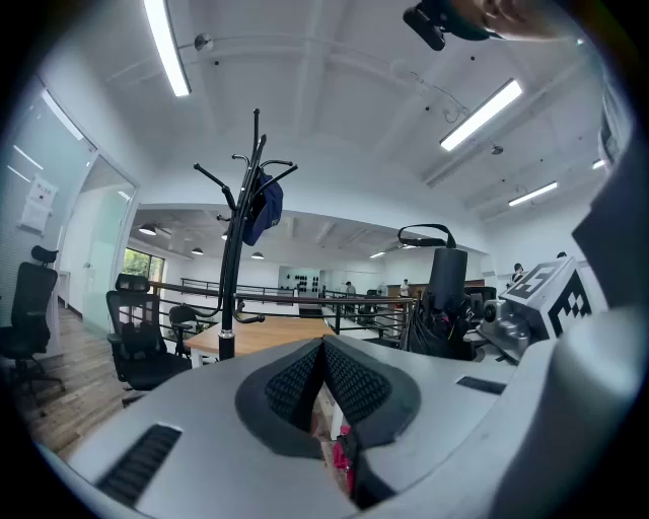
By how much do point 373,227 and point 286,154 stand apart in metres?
1.97

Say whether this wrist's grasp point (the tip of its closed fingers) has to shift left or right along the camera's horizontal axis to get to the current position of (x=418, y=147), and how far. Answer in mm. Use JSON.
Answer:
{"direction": "right", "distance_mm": 1743}

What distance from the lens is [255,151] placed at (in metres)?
0.50

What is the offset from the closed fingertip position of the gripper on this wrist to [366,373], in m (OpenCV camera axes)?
(0.012, 0.001, -0.049)

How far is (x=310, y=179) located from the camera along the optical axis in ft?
7.64

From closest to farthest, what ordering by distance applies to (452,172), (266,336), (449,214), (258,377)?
(258,377) → (266,336) → (452,172) → (449,214)

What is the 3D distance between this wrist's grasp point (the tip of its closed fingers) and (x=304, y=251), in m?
5.24

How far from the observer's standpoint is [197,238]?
470.8 cm

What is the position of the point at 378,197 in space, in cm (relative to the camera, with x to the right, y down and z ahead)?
(100.7, -116.2, 264.0)

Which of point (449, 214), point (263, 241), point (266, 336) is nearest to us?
point (266, 336)

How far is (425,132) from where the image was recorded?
1869 mm

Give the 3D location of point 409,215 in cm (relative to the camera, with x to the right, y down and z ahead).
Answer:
(170.1, -88.9, 278.5)

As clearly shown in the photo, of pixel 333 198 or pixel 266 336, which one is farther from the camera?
pixel 333 198

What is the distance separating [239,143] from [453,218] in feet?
16.22

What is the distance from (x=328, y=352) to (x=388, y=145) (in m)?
3.33

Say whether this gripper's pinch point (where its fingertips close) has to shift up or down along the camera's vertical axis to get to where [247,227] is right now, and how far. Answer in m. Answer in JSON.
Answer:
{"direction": "up", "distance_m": 0.163}

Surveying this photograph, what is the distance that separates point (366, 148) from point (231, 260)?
10.114 ft

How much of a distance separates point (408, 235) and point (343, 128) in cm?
238.6

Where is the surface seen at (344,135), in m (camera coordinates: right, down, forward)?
(0.346, -2.189, 2.243)

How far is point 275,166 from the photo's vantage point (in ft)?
6.90

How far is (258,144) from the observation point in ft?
1.69

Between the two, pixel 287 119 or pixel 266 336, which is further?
pixel 287 119

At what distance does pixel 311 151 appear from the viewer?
7.725ft

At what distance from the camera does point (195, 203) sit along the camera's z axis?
1.82 m

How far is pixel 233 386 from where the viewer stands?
0.04 metres

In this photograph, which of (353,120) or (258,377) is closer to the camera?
(258,377)
